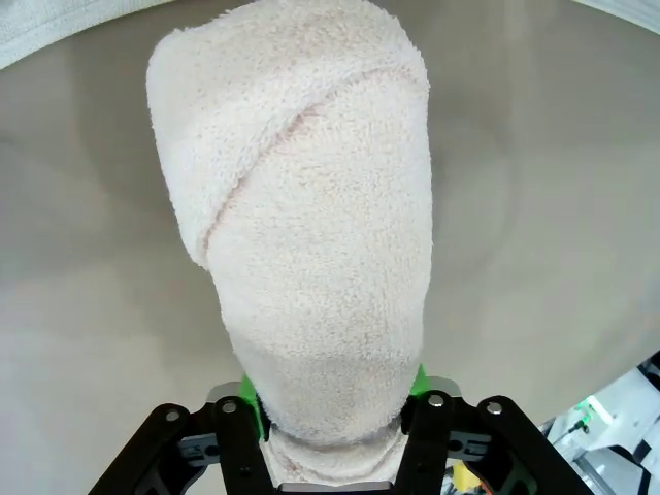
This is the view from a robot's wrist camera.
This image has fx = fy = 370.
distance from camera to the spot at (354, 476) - 11.6cm
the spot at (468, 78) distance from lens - 14.3cm
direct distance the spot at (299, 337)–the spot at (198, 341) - 8.8cm
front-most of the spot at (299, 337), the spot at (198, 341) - the spot at (299, 337)
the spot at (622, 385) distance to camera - 46.0cm
